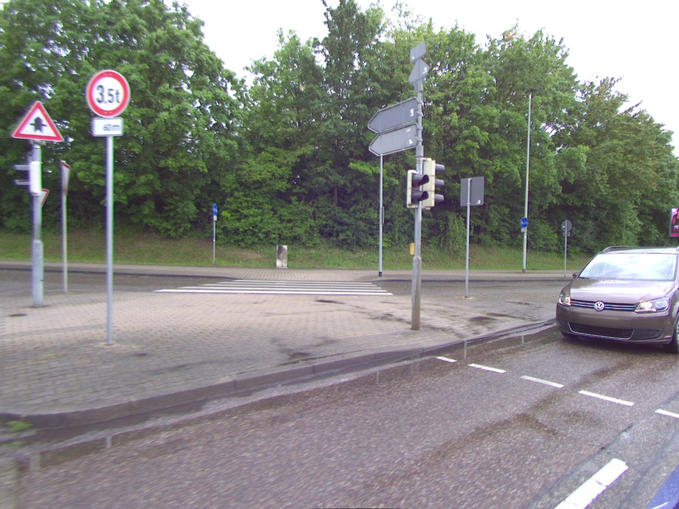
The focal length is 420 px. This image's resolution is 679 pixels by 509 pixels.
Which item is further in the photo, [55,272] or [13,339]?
[55,272]

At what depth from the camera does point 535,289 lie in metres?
14.8

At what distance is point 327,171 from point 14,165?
58.2ft

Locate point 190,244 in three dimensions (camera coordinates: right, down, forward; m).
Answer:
(-8.49, -0.52, 24.51)

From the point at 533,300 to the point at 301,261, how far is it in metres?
15.2

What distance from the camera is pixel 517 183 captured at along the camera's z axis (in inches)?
1248

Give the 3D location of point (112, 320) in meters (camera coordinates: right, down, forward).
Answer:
(-3.88, 1.08, 7.44)

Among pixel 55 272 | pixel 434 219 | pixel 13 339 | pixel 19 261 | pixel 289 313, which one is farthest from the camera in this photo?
pixel 434 219

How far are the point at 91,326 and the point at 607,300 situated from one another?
8.08m

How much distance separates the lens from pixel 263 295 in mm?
11160

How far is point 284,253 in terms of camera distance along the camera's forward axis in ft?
71.9

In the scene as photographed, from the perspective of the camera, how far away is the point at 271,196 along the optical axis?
27394mm

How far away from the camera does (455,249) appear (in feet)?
93.4

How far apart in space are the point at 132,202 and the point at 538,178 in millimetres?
27317

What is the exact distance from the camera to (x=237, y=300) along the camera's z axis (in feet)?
33.6

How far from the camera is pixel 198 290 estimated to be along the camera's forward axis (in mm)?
11930

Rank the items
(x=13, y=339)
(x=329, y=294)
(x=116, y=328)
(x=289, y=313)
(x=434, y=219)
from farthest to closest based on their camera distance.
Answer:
(x=434, y=219)
(x=329, y=294)
(x=289, y=313)
(x=116, y=328)
(x=13, y=339)

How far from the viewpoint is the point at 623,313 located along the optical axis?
6.06m

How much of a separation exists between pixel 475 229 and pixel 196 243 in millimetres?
19305

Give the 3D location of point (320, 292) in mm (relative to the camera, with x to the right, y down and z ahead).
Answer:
(-558, 1059, 12274)

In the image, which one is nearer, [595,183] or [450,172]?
[450,172]

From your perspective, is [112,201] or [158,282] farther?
[112,201]

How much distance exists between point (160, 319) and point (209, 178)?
684 inches
